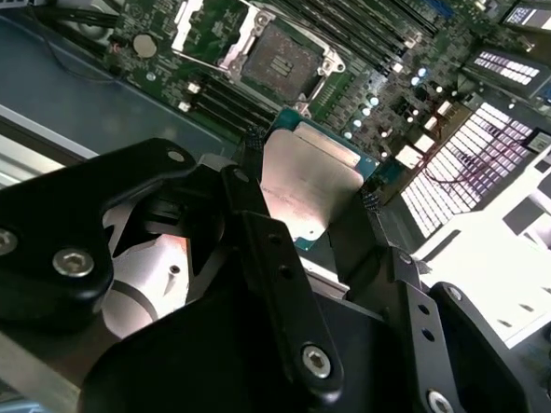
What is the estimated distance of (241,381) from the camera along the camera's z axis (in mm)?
62

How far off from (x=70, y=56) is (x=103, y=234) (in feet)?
1.122

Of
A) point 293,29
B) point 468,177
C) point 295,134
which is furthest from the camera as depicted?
point 293,29

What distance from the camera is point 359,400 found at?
0.216 ft

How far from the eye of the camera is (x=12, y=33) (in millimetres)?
322

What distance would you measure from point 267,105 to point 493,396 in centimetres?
31.6

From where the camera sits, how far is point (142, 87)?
353 millimetres

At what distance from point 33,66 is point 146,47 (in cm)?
9.7

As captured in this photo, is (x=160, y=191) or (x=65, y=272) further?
(x=160, y=191)

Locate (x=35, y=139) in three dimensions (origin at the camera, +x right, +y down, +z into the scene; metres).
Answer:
(-0.145, -0.041, 0.221)

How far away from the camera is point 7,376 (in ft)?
0.198

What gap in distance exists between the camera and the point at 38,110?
296 mm

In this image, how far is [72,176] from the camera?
0.081m

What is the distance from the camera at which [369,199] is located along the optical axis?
14.8 cm

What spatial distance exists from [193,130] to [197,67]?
6.0cm

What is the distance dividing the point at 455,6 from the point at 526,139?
0.395 ft

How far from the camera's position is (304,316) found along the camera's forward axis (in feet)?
0.228

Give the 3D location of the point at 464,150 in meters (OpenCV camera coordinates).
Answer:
(0.160, -0.047, 0.311)

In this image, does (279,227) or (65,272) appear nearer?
(65,272)

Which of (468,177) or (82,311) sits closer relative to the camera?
(82,311)

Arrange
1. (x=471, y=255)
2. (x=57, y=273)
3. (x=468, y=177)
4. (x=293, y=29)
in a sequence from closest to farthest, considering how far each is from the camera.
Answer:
(x=57, y=273) → (x=468, y=177) → (x=293, y=29) → (x=471, y=255)

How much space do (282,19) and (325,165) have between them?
9.15 inches

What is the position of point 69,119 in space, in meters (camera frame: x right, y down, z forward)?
(-0.173, -0.073, 0.309)
